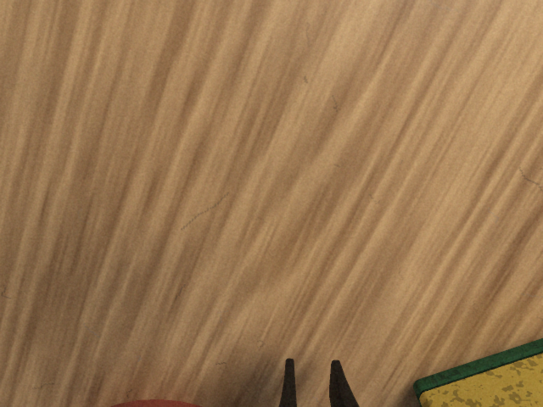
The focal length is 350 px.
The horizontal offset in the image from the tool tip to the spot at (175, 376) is 6 cm left.
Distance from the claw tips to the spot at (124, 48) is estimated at 14 cm.
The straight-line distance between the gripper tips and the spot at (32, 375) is 12 cm.
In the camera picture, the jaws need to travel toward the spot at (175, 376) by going down.
